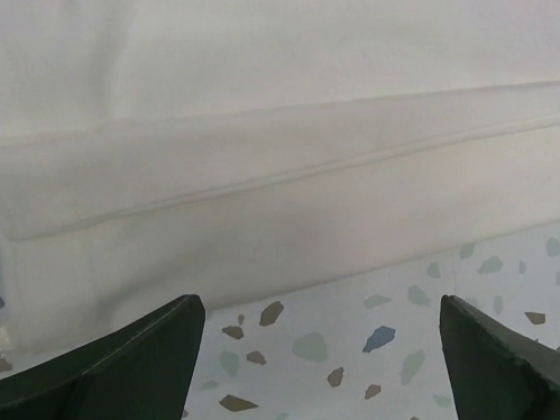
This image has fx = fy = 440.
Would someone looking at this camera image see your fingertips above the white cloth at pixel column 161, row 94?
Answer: no
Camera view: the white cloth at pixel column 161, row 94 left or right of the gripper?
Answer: left
